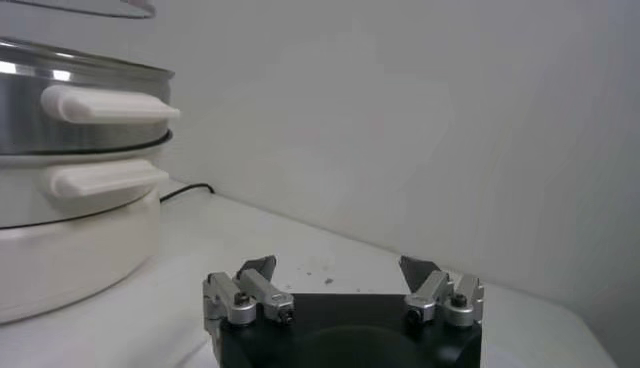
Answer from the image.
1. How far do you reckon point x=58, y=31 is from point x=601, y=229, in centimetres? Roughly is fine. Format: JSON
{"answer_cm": 107}
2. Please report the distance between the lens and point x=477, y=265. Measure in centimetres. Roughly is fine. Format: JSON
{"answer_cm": 51}
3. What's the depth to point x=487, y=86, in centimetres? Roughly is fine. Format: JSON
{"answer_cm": 45}
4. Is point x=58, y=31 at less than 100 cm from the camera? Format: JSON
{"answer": true}
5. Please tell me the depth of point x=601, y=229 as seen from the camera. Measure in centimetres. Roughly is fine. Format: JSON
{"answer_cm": 44}
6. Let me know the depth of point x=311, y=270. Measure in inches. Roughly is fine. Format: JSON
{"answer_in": 17}
